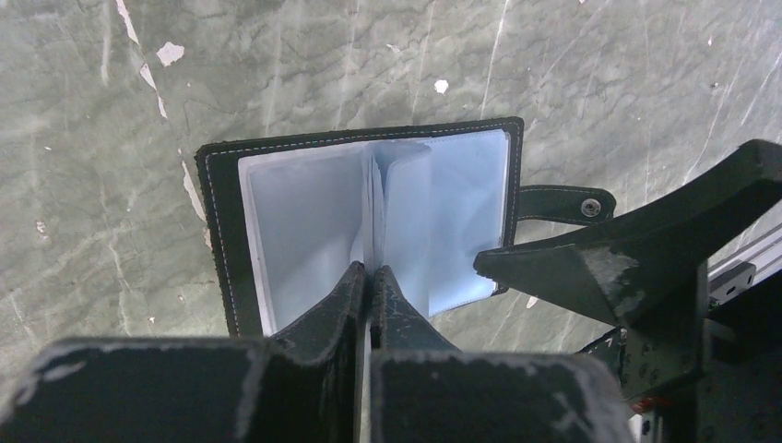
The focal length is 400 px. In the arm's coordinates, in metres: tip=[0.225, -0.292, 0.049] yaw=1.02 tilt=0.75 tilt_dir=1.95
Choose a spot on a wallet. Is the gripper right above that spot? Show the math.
Wallet: pixel (403, 198)
Spot straight below the gripper: (338, 241)
Offset right in the image ≈ 0.018 m
Offset up in the image ≈ 0.024 m
Image right, in the arm's axes = (cos(yaw), sin(yaw)) = (cos(1.02), sin(1.02)) = (0.523, 0.852)
Image up, in the arm's axes = (-sin(yaw), cos(yaw)) = (-0.852, 0.523)
Move = offset right × image right + offset up × image up = 0.018 × (0.523, 0.852) + 0.024 × (-0.852, 0.523) = (-0.011, 0.028) m
Target = tip + move = (0.225, -0.292) + (-0.011, 0.028) = (0.214, -0.264) m
Length of the move = √((-0.011)² + 0.028²) = 0.030 m
Lined up (within 0.02 m)? 0.030 ≥ 0.02, so no
